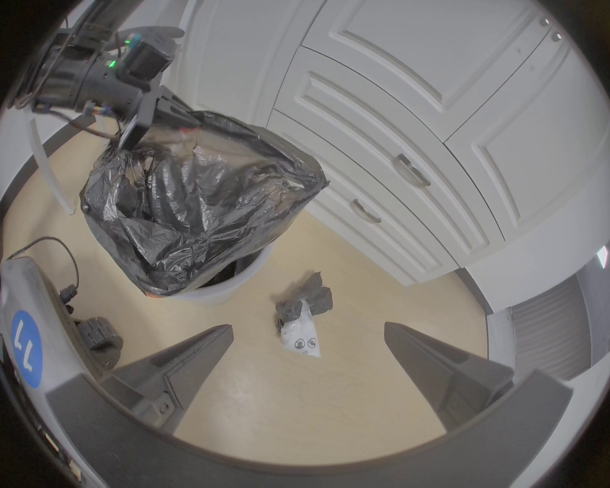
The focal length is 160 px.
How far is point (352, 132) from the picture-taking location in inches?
13.59

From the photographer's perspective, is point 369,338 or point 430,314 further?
point 430,314

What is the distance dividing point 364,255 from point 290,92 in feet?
1.954

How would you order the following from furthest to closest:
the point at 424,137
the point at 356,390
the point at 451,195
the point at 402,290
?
the point at 402,290 → the point at 356,390 → the point at 451,195 → the point at 424,137

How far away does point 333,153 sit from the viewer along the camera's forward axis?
1.334 feet

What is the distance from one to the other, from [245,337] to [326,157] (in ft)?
1.654

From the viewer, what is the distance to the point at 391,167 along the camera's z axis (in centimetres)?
36.4

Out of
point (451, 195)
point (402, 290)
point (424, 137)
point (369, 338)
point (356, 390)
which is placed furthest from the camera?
point (402, 290)

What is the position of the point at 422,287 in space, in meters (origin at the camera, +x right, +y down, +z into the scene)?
(0.617, 0.224, 0.737)

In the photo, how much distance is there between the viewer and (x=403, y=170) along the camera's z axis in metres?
0.353

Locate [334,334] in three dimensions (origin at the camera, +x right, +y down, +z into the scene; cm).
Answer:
(8.6, 25.8, 43.8)

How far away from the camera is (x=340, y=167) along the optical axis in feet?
1.398

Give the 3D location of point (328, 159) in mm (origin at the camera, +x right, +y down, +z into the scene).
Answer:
(66, -236, 424)

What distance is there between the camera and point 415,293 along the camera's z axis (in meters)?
0.689

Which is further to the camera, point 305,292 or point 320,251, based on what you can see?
point 320,251

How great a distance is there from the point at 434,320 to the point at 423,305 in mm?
130

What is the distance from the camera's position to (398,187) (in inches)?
15.33

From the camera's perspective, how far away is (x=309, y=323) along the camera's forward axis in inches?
13.95

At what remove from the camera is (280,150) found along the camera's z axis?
0.560ft

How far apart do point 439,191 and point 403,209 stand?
11.1 cm

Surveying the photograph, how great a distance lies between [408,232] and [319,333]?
407 mm

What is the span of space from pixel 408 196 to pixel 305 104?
1.177 feet

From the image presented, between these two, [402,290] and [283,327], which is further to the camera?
[402,290]
